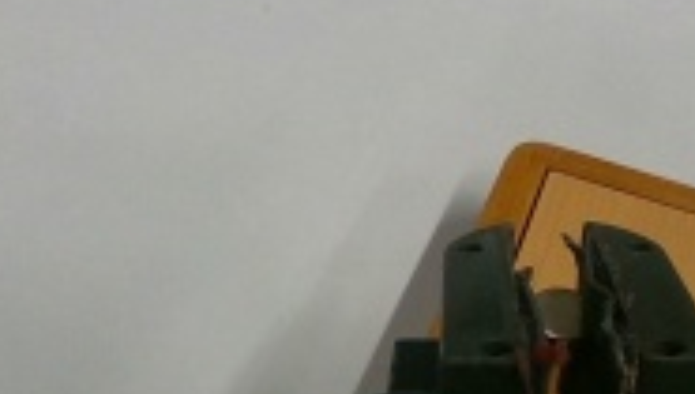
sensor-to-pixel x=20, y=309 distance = 6 inches
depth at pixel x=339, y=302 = 6 inches
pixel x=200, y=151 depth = 7 inches
